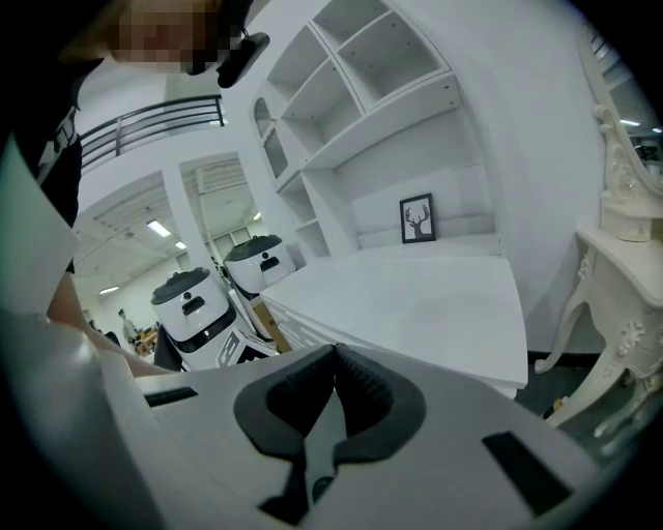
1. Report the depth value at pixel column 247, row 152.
Approximately 1.533 meters.
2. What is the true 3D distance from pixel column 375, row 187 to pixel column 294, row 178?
They're about 0.445 meters apart.
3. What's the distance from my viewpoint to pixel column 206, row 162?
Depth: 1.571 meters.
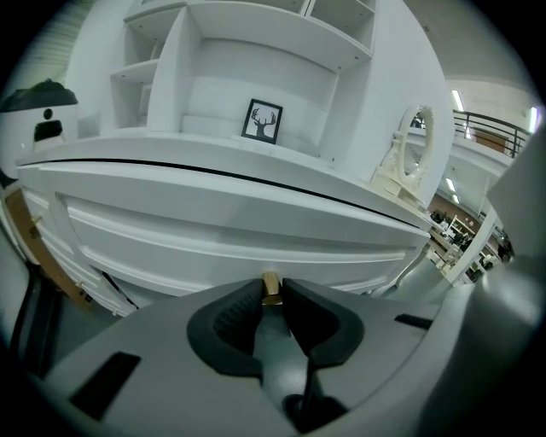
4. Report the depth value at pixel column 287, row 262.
Approximately 0.109 meters.
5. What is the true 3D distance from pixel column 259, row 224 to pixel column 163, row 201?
They're about 0.077 meters apart.
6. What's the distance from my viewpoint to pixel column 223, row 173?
Depth: 0.092 meters.
